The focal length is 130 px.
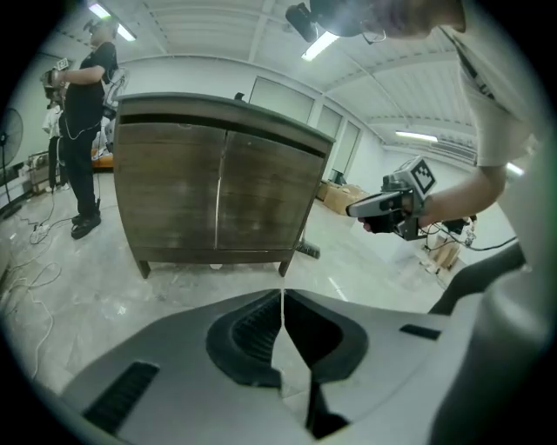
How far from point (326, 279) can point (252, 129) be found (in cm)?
93.6

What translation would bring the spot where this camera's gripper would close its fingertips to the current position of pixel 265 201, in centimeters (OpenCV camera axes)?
(-6.5, -13.6, 37.7)

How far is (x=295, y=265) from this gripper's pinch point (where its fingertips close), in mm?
837

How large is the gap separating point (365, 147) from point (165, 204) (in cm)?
513.4

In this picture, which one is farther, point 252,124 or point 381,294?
point 381,294

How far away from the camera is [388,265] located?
125.6 centimetres

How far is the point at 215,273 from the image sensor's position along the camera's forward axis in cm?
65.2

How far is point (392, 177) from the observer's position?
0.711 ft

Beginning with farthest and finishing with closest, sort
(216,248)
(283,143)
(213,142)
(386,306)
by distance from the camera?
1. (386,306)
2. (216,248)
3. (283,143)
4. (213,142)

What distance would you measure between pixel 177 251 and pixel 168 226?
12.1cm

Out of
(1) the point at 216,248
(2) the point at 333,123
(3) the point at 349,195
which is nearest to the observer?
(1) the point at 216,248

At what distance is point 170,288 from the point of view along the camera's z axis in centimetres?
47.3

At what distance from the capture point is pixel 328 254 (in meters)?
1.154

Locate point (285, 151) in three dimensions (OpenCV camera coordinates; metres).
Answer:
(0.014, -0.246, 0.418)

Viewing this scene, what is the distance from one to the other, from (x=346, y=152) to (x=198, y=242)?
4.587m

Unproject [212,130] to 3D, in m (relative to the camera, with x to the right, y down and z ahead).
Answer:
(-0.200, -0.272, 0.314)

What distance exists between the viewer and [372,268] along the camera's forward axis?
43.74 inches

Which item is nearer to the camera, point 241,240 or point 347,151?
point 241,240

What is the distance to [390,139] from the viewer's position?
3.261 m

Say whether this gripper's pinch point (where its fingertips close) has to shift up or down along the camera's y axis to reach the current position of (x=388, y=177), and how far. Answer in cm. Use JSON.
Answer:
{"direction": "up", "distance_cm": 15.0}

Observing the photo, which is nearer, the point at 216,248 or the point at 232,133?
the point at 232,133

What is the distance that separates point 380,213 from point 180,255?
2.197 feet

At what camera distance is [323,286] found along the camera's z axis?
2.568 feet

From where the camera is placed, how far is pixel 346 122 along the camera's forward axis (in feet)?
9.882

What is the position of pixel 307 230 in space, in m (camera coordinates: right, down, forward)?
(0.308, 0.089, 1.502)

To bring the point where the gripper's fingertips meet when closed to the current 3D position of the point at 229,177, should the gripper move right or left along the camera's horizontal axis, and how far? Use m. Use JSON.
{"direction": "left", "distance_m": 0.176}

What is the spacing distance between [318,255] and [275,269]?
15.78 inches
